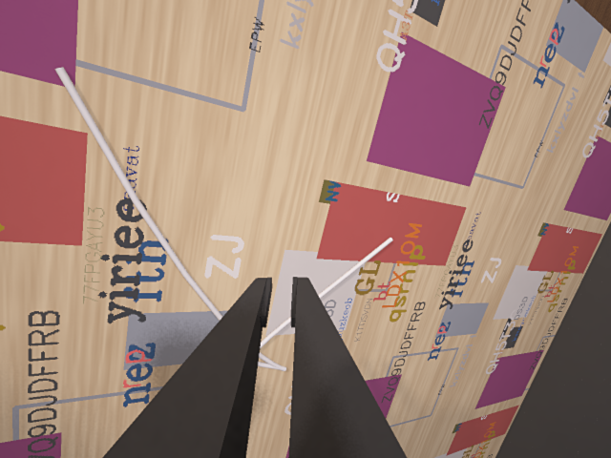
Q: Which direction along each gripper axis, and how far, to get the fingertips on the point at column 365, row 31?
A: To touch the point at column 365, row 31, the robot must shift its gripper 54 mm right, 108 mm up and 158 mm forward.
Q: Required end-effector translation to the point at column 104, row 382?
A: I can touch the point at column 104, row 382 with my fingertips by moving 140 mm left, 125 mm down and 46 mm forward.
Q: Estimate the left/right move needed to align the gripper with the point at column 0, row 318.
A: Relative to the jaws, the side-to-side position of the point at column 0, row 318 is 177 mm left.
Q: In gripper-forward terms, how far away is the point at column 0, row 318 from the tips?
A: In the gripper's forward direction, the gap from the tips to the point at column 0, row 318 measures 37 mm.
